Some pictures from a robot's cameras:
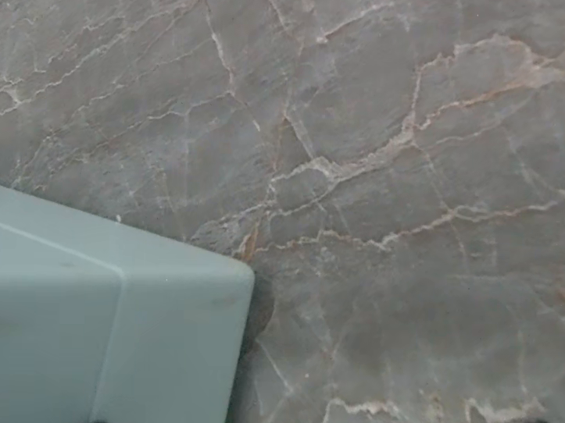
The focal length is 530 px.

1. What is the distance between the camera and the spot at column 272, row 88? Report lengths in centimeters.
15.6
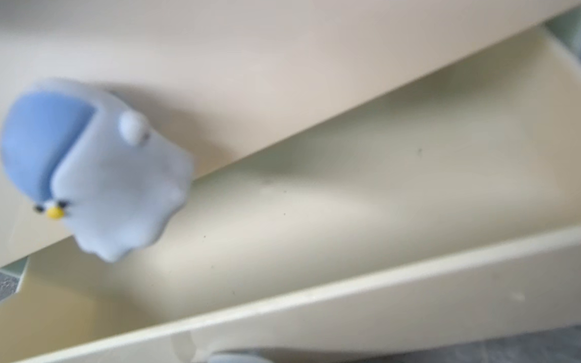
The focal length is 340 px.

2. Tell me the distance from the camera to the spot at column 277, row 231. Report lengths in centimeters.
12.8
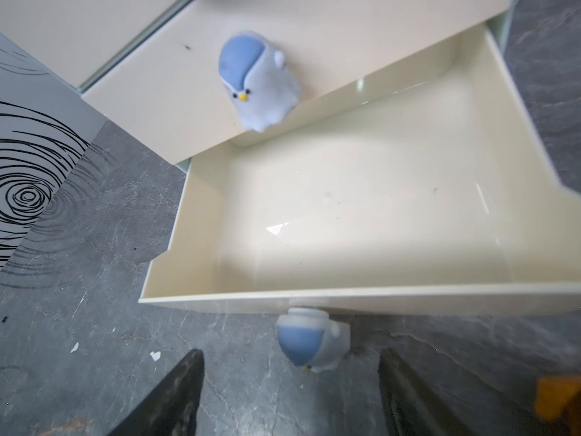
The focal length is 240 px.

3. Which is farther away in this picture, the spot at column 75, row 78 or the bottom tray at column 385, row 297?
spot at column 75, row 78
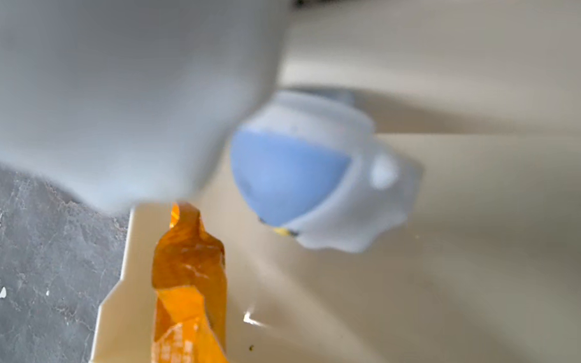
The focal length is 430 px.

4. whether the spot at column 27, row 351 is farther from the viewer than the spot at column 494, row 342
yep
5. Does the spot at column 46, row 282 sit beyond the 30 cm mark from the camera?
nope
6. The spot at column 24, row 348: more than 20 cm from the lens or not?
yep
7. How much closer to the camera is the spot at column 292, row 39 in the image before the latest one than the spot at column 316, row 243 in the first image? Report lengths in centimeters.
5.2
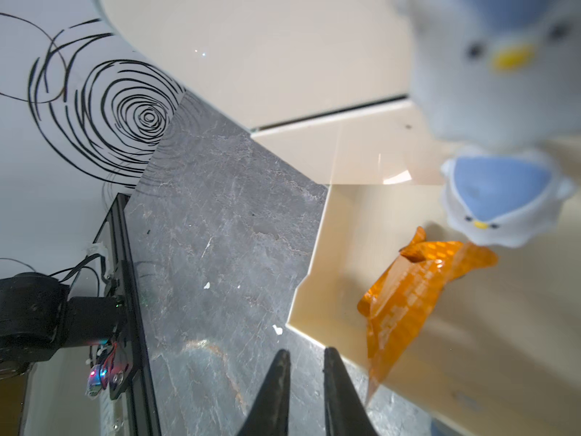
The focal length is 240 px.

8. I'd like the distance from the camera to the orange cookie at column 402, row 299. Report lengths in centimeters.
10.1
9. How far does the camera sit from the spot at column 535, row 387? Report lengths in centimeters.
10.2
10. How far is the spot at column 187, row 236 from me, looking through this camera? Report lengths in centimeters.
34.4
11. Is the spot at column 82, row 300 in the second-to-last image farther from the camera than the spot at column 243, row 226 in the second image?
yep
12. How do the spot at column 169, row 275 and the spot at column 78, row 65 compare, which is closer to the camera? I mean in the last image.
spot at column 169, row 275
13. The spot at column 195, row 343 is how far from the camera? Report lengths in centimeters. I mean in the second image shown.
7.4
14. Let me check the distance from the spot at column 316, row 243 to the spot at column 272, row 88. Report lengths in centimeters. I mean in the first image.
4.6
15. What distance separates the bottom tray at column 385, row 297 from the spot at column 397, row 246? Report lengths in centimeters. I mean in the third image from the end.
5.6
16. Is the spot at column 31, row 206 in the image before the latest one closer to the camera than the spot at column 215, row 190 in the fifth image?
yep
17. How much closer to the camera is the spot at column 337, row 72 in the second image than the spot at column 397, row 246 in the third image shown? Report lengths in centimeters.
5.3
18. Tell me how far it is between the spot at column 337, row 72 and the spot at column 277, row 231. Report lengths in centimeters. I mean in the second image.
7.0
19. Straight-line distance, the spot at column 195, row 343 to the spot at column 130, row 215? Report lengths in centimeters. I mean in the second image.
3.1
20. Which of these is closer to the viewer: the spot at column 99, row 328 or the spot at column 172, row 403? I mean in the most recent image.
spot at column 172, row 403
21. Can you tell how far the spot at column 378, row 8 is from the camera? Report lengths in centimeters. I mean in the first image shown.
14.1
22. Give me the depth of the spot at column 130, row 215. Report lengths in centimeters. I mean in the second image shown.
6.6
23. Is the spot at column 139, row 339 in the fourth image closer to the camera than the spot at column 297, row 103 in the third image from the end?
nope
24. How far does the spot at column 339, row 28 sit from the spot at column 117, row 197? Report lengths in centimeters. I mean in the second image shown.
5.2
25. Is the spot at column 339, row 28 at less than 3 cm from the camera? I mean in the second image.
nope
